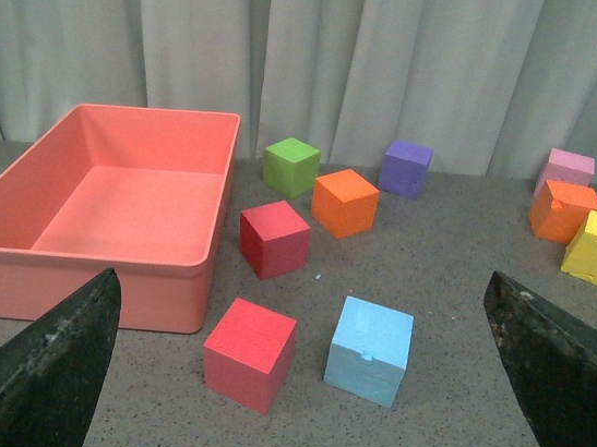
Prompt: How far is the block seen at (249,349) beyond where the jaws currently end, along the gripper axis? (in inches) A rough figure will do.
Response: 6 inches

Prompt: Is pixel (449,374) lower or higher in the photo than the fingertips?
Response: lower

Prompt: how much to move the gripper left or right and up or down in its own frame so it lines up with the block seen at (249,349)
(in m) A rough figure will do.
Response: left: 0.02 metres, down: 0.21 metres

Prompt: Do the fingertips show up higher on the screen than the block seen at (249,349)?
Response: yes

